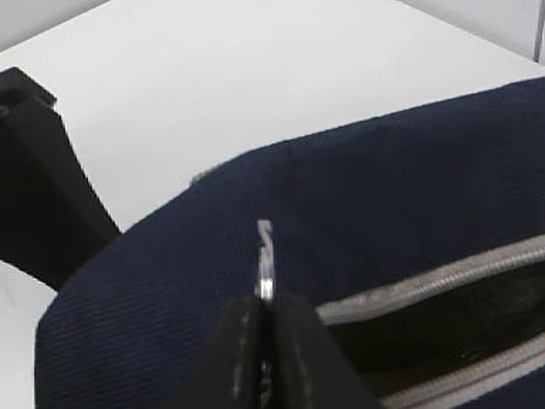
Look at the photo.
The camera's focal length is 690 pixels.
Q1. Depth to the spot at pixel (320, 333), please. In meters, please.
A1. 0.101 meters

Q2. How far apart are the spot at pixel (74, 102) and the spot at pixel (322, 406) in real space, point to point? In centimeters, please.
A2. 61.1 centimeters

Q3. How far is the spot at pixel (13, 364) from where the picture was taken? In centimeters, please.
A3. 44.5 centimeters

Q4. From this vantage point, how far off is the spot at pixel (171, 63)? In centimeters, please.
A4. 67.0 centimeters

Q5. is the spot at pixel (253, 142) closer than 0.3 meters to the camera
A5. No

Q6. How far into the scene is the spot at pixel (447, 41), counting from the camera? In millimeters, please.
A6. 615 millimeters

